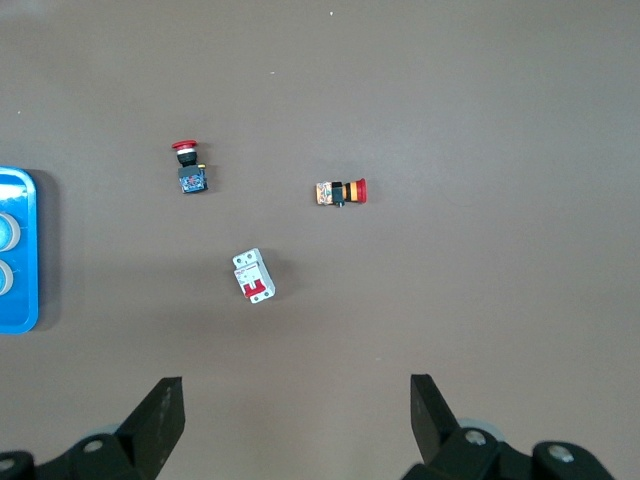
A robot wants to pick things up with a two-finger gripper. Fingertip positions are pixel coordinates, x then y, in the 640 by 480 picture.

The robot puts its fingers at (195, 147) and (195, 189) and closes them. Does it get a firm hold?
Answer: No

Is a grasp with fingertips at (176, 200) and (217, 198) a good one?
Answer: No

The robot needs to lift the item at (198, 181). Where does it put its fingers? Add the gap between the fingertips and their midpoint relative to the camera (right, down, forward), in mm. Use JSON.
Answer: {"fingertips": [[177, 170], [212, 164]], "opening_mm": 58, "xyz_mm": [-201, -117, 609]}

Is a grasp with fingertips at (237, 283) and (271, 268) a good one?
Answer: Yes

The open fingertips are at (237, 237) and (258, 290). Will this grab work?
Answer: No

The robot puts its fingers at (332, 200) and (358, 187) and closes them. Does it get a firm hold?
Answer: No

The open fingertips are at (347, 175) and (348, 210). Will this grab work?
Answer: Yes

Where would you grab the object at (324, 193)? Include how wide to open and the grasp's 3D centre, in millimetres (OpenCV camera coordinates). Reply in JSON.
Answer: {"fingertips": [[339, 176], [342, 210]], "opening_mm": 54, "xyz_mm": [30, -75, 615]}

